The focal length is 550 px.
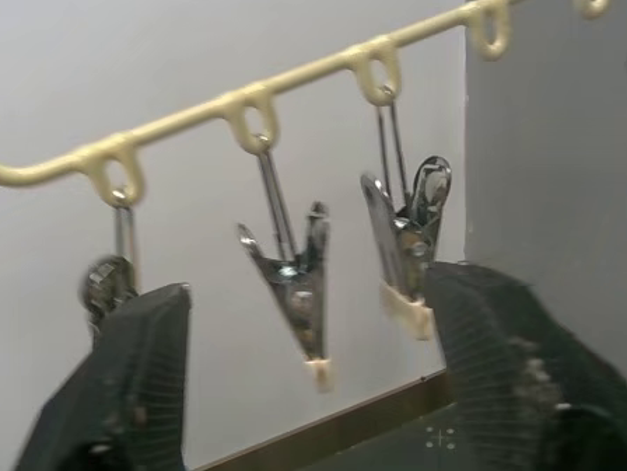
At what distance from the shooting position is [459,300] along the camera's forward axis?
9.0 cm

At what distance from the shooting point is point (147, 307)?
0.087 meters

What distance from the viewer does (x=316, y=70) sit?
22.5 centimetres

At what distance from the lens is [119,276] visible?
16.9 centimetres

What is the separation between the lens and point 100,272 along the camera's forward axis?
0.544 ft

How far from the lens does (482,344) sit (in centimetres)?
8.1

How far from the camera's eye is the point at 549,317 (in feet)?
0.261

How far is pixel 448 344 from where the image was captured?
0.096m
